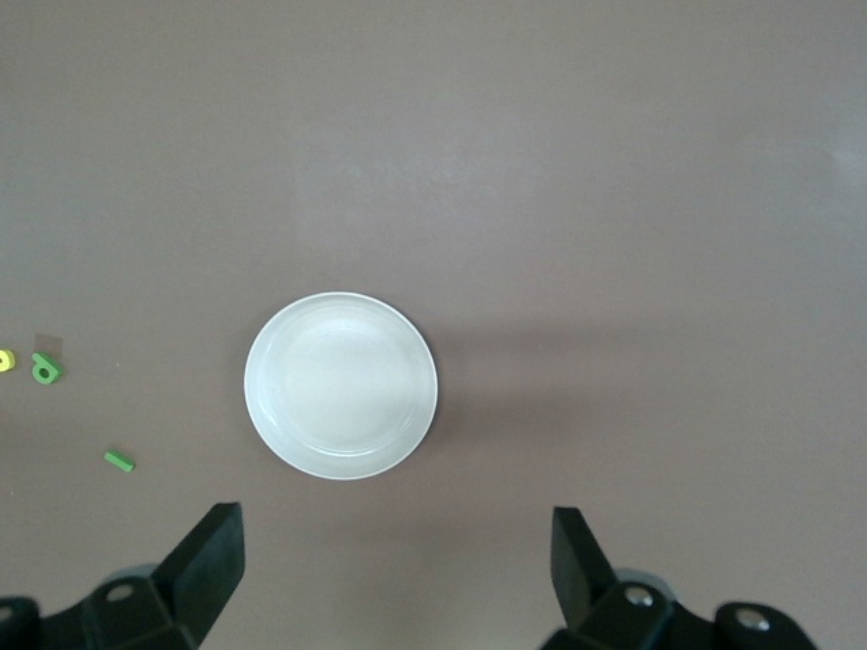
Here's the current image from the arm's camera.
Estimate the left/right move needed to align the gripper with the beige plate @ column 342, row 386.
Close to 8.6 centimeters left.
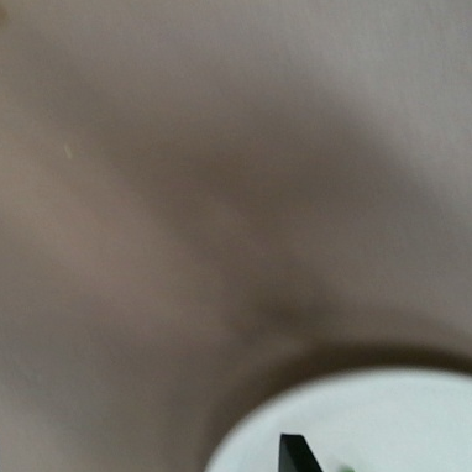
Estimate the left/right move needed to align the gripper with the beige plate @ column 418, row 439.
Close to 13.0 centimeters right.
